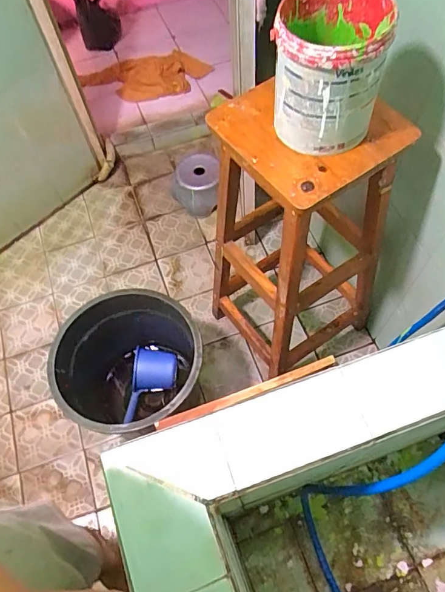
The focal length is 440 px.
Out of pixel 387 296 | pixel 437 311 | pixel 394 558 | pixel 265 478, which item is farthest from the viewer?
pixel 387 296

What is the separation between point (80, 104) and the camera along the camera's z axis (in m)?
2.10

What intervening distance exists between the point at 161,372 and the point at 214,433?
0.81m

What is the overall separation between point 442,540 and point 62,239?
5.701ft

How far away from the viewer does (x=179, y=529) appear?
21.97 inches

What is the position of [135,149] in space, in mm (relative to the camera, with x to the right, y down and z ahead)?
(-407, -686, 2080)

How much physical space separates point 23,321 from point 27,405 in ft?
1.13

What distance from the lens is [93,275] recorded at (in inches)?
68.76

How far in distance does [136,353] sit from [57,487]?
474 mm

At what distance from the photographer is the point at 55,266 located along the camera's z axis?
5.885ft

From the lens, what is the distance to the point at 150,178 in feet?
6.87

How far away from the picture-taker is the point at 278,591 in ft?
3.42

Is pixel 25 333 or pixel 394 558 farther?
pixel 25 333

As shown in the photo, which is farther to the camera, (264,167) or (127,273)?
(127,273)

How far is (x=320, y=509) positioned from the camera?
1.14 m

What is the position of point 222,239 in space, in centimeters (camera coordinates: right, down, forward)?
(0.1, -15.1, 117.8)

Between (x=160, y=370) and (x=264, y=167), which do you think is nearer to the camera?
(x=264, y=167)

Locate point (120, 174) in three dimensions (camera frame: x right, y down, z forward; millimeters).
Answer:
(-472, -563, 2053)

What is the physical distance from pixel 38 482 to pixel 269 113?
124.3 centimetres

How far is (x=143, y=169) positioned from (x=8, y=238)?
2.218 ft

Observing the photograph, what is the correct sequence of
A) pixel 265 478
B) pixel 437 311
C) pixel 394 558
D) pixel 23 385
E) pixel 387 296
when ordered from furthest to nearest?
1. pixel 23 385
2. pixel 387 296
3. pixel 394 558
4. pixel 437 311
5. pixel 265 478

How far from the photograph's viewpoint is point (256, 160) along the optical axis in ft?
2.68

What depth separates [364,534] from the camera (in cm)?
110.9
